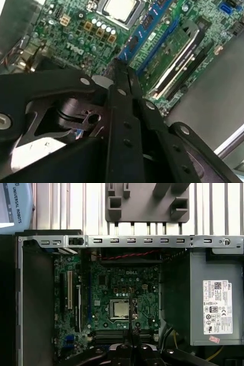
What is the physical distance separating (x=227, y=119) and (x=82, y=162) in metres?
0.25

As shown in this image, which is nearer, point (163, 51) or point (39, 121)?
point (39, 121)

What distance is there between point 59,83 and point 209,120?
260mm

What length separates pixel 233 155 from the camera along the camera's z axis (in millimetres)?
249

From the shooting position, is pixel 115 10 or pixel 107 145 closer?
pixel 107 145

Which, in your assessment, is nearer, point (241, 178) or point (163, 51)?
point (163, 51)

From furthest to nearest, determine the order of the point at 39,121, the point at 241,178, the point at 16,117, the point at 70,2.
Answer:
the point at 241,178 > the point at 70,2 > the point at 39,121 > the point at 16,117

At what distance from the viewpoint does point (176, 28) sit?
320 millimetres

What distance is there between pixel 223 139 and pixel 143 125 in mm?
175

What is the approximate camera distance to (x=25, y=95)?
85 millimetres

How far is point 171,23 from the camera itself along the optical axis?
0.33 m

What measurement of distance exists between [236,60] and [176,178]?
28.5 centimetres

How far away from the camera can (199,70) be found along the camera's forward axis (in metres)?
0.38

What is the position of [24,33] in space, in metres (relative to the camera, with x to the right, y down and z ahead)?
(-0.135, -0.081, 0.334)

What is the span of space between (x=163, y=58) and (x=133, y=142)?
9.32 inches

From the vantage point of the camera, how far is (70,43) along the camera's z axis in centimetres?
34.6

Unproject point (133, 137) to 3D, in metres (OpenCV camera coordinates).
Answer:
(0.004, 0.017, 0.091)

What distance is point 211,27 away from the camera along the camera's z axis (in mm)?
342

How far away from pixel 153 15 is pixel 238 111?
0.17 metres

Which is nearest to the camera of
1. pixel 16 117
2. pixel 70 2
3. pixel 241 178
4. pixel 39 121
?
pixel 16 117

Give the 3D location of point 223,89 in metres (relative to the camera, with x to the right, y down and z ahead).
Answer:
(0.128, -0.003, 0.325)

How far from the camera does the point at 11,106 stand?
7.7 centimetres

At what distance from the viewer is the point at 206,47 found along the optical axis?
1.141 ft
